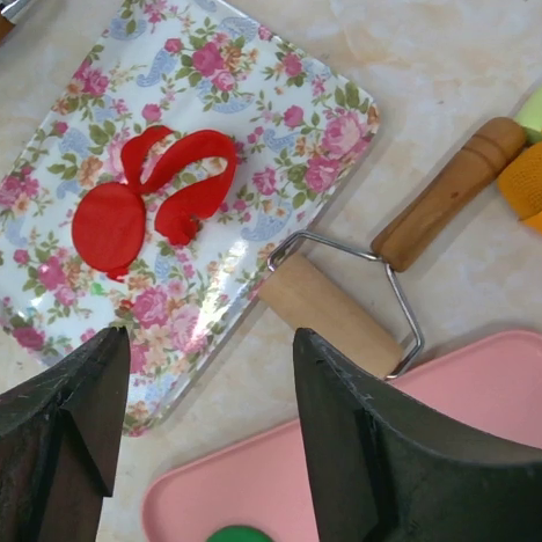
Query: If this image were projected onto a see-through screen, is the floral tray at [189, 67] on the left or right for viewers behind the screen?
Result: Right
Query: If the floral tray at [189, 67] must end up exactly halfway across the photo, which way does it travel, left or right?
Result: Right
